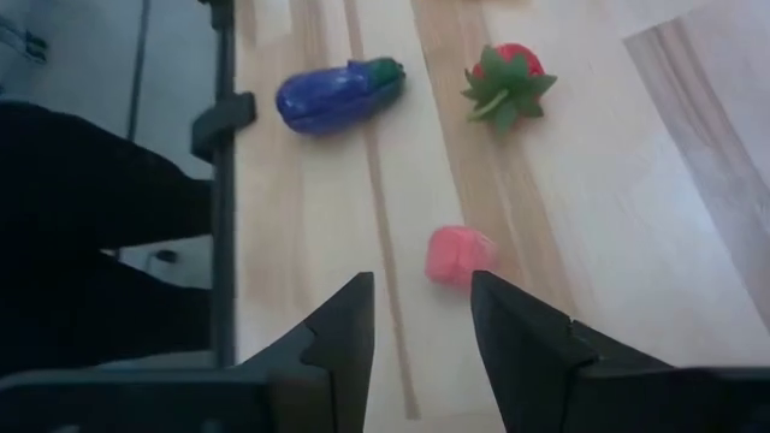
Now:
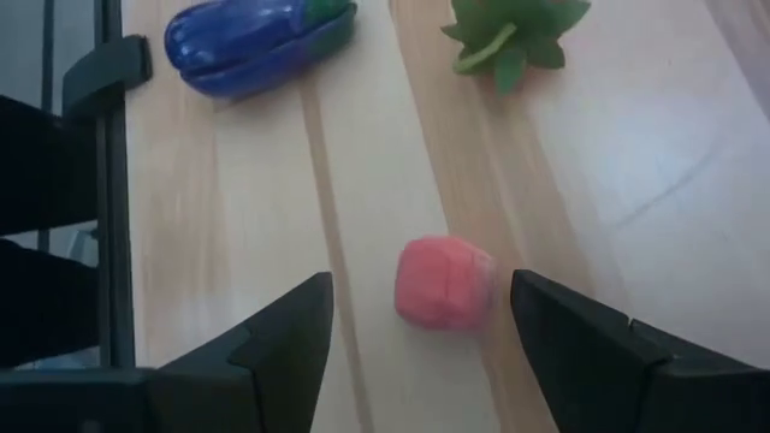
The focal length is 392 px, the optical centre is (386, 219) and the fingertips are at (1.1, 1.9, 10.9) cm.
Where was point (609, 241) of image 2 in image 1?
[575, 235]
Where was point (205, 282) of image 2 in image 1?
[291, 271]
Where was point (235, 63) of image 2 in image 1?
[320, 112]
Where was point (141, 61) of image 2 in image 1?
[249, 110]
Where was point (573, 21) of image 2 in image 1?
[545, 88]
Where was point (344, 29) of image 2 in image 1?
[397, 90]
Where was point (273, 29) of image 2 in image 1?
[348, 90]
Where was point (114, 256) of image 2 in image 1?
[224, 256]
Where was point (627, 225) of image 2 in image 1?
[588, 225]
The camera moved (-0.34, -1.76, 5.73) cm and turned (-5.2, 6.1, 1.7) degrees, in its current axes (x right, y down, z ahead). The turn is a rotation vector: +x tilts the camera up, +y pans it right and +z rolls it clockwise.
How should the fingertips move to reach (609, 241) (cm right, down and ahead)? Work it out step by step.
Match in image 1: (575, 235)
Lens distortion: small
With the camera's turn undone = (575, 235) rotated by (5.2, -6.1, -1.7) degrees = (526, 195)
Disparity in x = 526 - 609 = -83 px
Pixels from centre = 526 - 386 = 140 px
Depth = (focal length * move right - pixels from centre * move ahead) / disparity = (392 * (-0.34) - 140 * 5.73) / (-83) = (-133.28 - 802.2) / (-83) = -935.48 / (-83) = 11.3 cm
Right of the camera = (x - centre x) * depth / focal length = (609 - 386) * 11.3 / 392 = 6.4 cm
Down from the camera = (y - centre y) * depth / focal length = (241 - 219) * 11.3 / 392 = 0.6 cm
From the fingertips = (right, down, depth) - fingertips = (6.4, 0.6, 11.3) - (1.1, 1.9, 10.9) = (5.3, -1.3, 0.4) cm
Is that point where the fingertips would close? no
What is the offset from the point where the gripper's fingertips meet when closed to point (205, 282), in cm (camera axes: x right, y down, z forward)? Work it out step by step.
Match in image 1: (291, 271)
Lens distortion: small
With the camera's turn undone = (291, 271) rotated by (5.2, -6.1, -1.7) degrees = (248, 240)
Disparity in x = 248 - 205 = 43 px
Pixels from centre = 248 - 386 = -138 px
Depth = (focal length * move right - pixels from centre * move ahead) / disparity = (392 * (-0.34) - (-138) * 5.73) / 43 = (-133.28 - (-790.74)) / 43 = 657.46 / 43 = 15.3 cm
Right of the camera = (x - centre x) * depth / focal length = (205 - 386) * 15.3 / 392 = -7.1 cm
Down from the camera = (y - centre y) * depth / focal length = (282 - 219) * 15.3 / 392 = 2.5 cm
From the fingertips = (right, down, depth) - fingertips = (-7.1, 2.5, 15.3) - (1.1, 1.9, 10.9) = (-8.2, 0.6, 4.4) cm
Is that point where the fingertips would close? no
